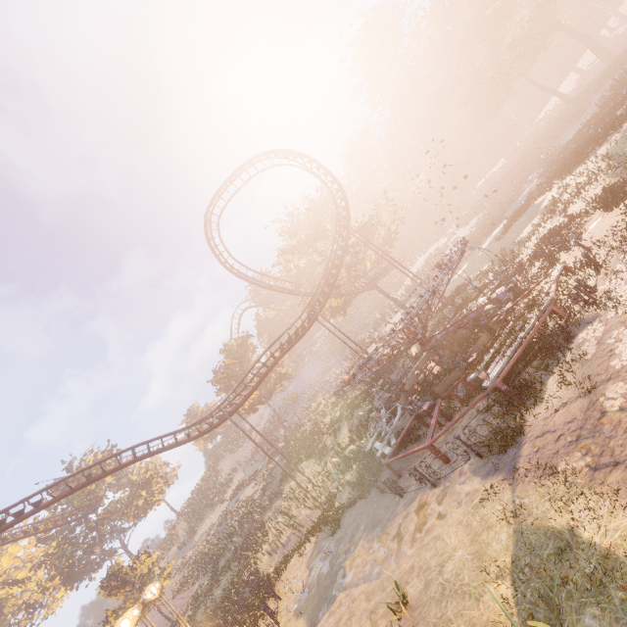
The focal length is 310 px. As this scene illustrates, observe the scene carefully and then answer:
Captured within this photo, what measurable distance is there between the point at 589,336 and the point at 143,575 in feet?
123

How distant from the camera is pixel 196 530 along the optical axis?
44906mm

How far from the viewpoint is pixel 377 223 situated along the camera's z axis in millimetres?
37156

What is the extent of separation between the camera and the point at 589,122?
29203mm

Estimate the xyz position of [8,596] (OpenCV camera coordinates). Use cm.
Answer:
(-3550, 3288, 3647)

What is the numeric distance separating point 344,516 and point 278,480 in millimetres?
21153

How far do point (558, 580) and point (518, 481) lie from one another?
221 cm

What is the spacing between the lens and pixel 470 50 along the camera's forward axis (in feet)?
171

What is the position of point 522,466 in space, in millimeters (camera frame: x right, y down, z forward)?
(4801, 3519, 7195)

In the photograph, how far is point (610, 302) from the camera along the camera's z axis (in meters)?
8.68

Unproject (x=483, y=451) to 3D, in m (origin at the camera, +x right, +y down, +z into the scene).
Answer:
(5.09, 4.12, 9.39)

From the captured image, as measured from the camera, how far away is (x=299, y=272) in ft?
134

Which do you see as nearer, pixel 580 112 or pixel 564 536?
pixel 564 536

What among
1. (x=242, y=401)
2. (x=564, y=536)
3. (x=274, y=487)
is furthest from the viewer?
(x=274, y=487)

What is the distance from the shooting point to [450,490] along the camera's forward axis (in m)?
9.45

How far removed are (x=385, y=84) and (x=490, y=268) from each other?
193 ft

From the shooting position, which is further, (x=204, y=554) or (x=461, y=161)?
(x=461, y=161)

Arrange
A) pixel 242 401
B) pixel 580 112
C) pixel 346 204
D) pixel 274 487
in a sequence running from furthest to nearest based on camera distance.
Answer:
pixel 580 112, pixel 274 487, pixel 346 204, pixel 242 401

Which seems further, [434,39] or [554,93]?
[434,39]

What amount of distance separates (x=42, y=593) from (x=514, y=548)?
57687 millimetres

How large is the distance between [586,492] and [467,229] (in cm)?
4944

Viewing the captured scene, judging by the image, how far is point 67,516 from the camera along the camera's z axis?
35.3 metres

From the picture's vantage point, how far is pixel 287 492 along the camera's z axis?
98.6 feet
